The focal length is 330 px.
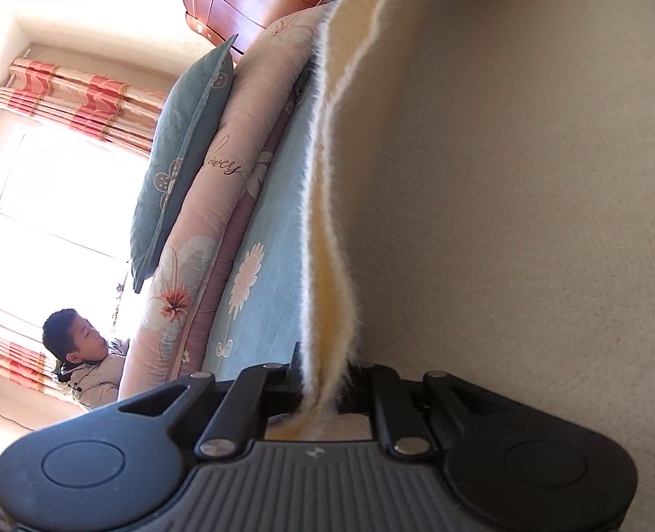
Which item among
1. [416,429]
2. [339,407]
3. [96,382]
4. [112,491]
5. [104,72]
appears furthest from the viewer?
[104,72]

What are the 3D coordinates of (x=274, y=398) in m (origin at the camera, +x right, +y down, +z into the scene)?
(-0.015, 0.039, 0.091)

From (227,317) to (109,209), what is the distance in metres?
2.01

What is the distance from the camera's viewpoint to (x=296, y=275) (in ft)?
1.27

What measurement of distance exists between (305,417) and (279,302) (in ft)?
1.04

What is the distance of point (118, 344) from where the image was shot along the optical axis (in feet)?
3.64

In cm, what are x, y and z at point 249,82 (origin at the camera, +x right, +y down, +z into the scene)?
(-19.0, -46.1, 71.8)

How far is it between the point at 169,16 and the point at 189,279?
1.55 m

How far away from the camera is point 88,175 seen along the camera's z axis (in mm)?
1874

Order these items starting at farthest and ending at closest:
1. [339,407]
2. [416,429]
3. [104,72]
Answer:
[104,72] > [339,407] > [416,429]

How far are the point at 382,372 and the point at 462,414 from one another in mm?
32

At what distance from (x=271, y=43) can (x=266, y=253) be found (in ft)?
1.98

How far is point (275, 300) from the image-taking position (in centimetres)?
41.9

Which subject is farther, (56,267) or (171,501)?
(56,267)

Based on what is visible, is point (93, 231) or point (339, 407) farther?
point (93, 231)

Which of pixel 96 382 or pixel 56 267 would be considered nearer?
pixel 96 382

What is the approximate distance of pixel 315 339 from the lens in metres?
0.10

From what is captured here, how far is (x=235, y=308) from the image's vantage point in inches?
23.08

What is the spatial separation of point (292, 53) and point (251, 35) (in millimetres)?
642

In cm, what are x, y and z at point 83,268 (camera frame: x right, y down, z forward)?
(-177.6, 1.0, 192.7)

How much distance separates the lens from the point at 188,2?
3.380 feet

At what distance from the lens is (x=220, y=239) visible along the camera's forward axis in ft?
2.33

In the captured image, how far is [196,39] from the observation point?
1431mm
